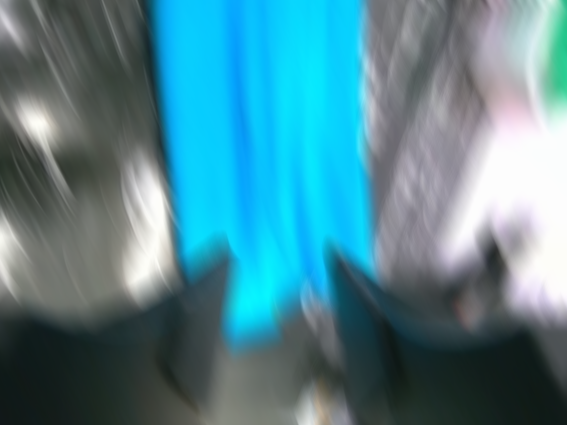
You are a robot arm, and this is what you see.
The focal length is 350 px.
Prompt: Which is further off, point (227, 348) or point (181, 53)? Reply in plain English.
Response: From the camera's viewpoint, the farther of point (227, 348) and point (181, 53) is point (227, 348).

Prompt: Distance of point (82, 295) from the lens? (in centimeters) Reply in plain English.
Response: The estimated depth of point (82, 295) from the camera is 22.1 centimeters.

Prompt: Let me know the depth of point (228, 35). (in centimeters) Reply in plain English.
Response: Point (228, 35) appears at a camera distance of 24.5 centimeters.

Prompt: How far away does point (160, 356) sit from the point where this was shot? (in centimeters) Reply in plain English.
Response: Relative to the camera, point (160, 356) sits at a depth of 6.6 centimeters.

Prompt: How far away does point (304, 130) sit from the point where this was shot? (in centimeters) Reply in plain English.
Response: Point (304, 130) has a depth from the camera of 32.4 centimeters.

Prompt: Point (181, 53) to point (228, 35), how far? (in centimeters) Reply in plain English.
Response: The distance of point (181, 53) from point (228, 35) is about 4.1 centimeters.

